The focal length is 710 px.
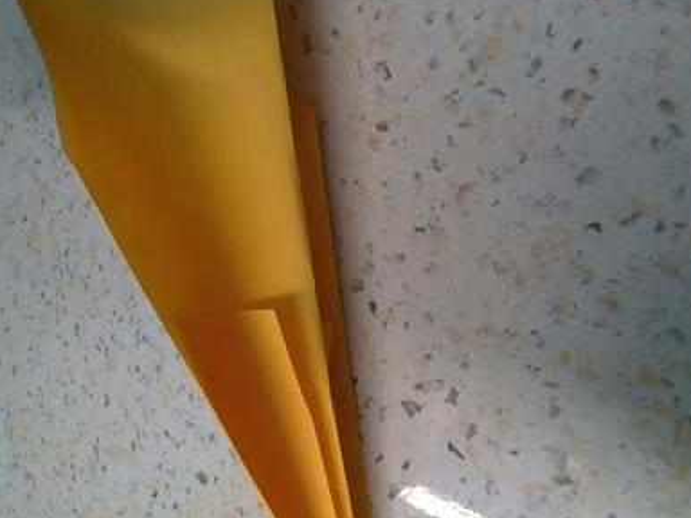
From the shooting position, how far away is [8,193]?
24.3 centimetres

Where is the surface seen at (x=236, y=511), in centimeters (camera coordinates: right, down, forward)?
(-2.7, 6.3, 17.1)

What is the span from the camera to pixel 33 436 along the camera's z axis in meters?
0.238

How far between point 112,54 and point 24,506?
16.8cm

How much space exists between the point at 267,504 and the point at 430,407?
4.4cm

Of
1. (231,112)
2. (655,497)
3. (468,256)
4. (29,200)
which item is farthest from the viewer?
(29,200)

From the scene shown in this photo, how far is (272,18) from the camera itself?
0.463 feet

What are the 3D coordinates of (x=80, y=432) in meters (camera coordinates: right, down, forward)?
(-0.083, 0.055, 0.218)

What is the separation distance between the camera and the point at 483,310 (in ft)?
0.412

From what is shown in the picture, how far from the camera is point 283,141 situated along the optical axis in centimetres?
14.2

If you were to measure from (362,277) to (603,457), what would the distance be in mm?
57

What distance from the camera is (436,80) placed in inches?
5.15

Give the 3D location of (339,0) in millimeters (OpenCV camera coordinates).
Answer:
(-1, -52, 145)

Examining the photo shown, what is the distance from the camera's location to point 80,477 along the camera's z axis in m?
0.219

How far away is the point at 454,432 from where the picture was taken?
130 millimetres

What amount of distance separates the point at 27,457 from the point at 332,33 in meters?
0.185

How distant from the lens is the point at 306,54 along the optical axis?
0.151 metres

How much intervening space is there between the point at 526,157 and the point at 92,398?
153 mm

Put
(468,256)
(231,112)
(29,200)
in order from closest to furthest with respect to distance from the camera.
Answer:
(468,256) → (231,112) → (29,200)

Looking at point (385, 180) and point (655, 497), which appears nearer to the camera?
point (655, 497)

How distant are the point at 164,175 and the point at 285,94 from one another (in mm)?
38

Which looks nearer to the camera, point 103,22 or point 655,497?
point 655,497

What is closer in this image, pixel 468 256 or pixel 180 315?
pixel 468 256
